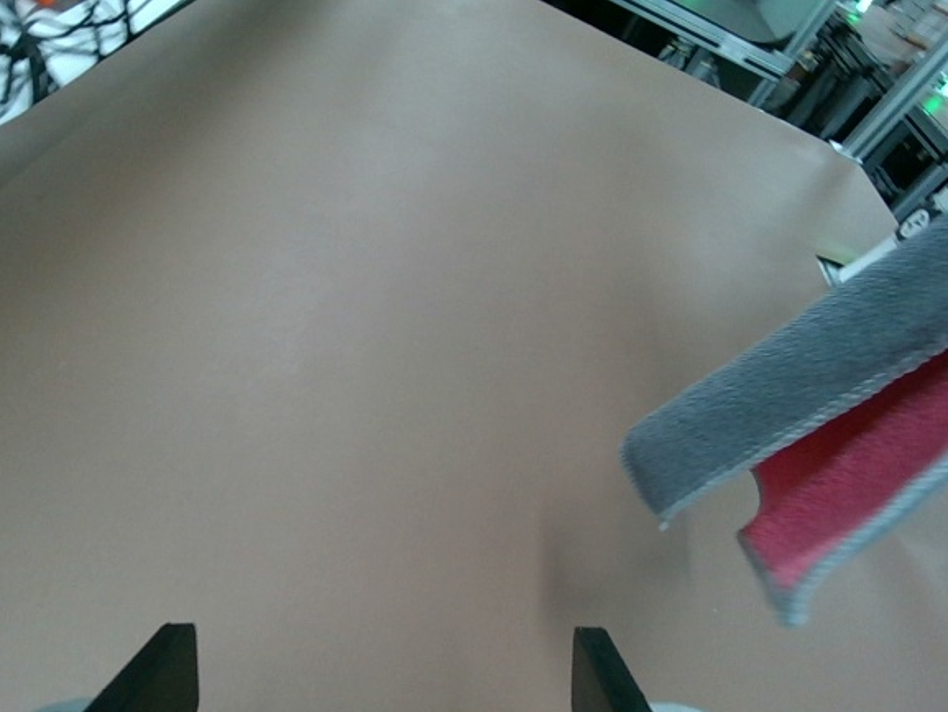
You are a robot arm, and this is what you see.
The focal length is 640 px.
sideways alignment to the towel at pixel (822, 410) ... 17.8 cm to the right.
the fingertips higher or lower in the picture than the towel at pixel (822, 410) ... Lower.
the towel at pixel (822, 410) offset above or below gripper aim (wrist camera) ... 4.9 cm up.
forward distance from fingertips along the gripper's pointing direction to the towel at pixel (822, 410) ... 11.0 cm.
